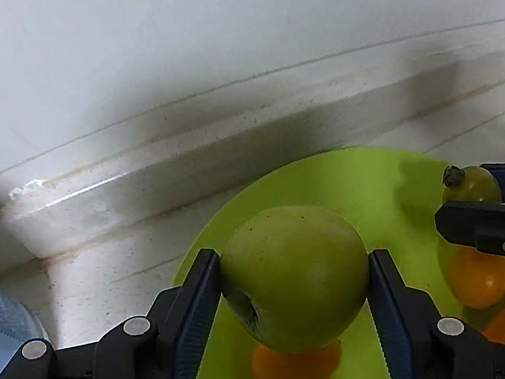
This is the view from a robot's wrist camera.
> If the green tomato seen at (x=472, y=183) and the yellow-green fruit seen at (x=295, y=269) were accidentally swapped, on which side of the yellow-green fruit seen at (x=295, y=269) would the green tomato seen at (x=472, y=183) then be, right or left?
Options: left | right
left
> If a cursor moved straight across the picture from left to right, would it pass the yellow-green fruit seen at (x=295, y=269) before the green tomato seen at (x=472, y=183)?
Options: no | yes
yes
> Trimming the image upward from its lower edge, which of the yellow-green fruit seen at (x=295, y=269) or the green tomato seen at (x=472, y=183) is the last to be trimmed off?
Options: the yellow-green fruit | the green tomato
the green tomato
